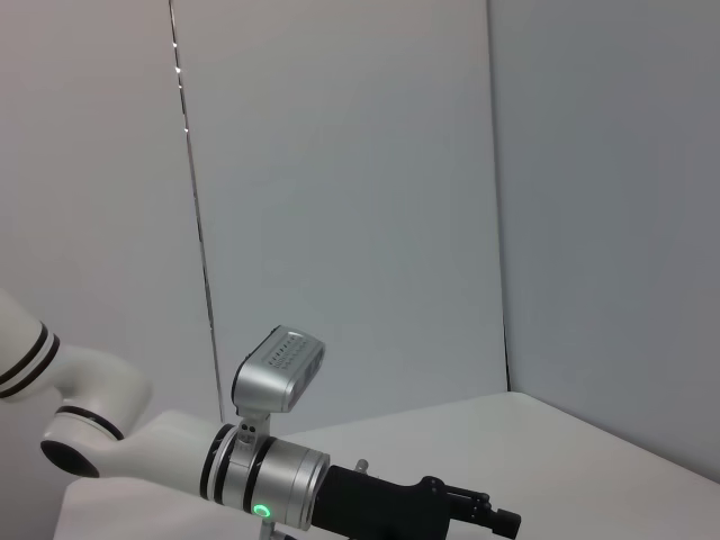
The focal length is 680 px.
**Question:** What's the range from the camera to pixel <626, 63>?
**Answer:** 681 millimeters.

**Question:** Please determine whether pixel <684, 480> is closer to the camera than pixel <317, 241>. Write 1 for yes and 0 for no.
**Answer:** 1

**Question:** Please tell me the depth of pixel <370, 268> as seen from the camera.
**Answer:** 875 millimeters.

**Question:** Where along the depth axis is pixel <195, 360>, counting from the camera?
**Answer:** 815 millimeters.

